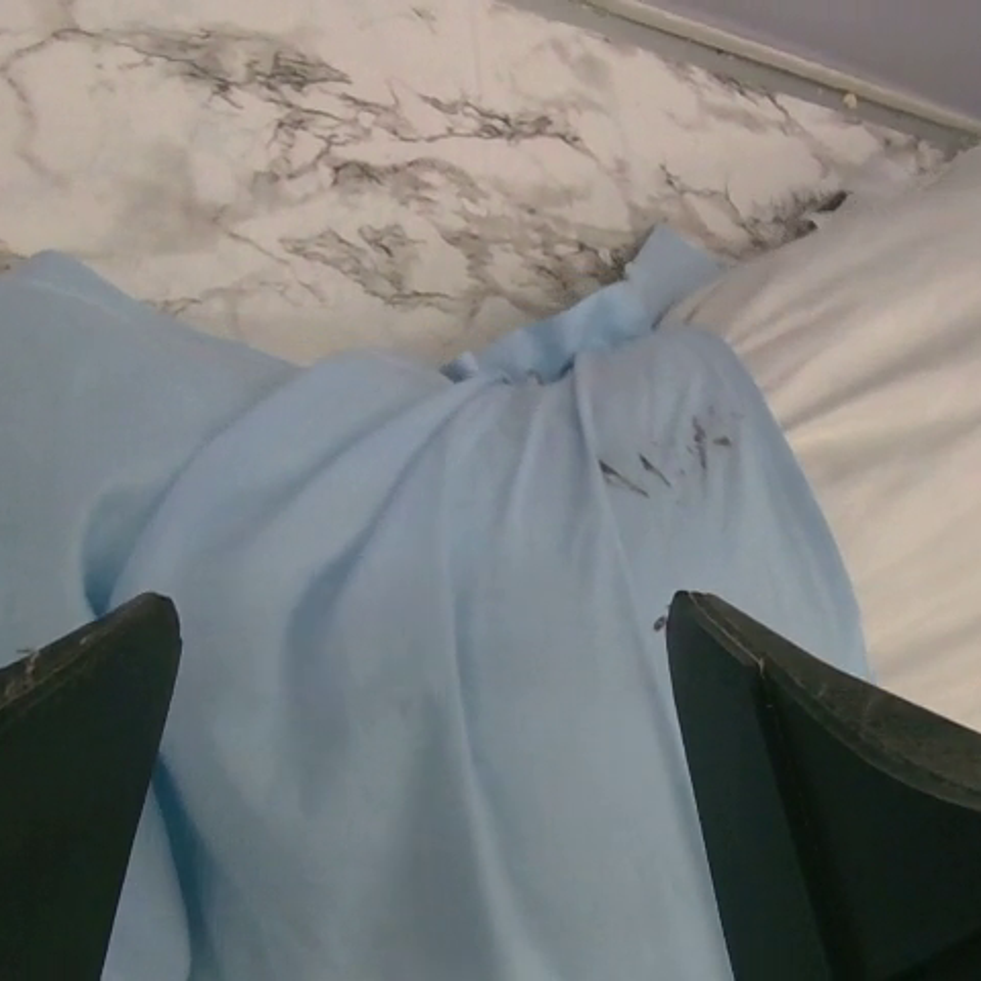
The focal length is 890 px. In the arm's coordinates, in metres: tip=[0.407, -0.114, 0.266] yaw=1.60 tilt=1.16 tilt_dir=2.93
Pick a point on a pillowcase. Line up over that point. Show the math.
Pillowcase: pixel (413, 677)
Going straight down, the gripper lands at: (263, 644)
Gap right in the picture ≈ 0.036 m
Gap up in the picture ≈ -0.009 m
Picture right, in the arm's axes = (cos(yaw), sin(yaw)) = (cos(1.60), sin(1.60)) = (-0.029, 1.000)
Picture up, in the arm's axes = (-sin(yaw), cos(yaw)) = (-1.000, -0.029)
Move = gap right × picture right + gap up × picture up = 0.036 × (-0.029, 1.000) + (-0.009) × (-1.000, -0.029) = (0.008, 0.036) m
Target = tip + move = (0.407, -0.114) + (0.008, 0.036) = (0.415, -0.078) m
Distance to move = √(0.008² + 0.036²) = 0.037 m
Lined up already (within 0.02 m)? 0.037 ≥ 0.02, so no
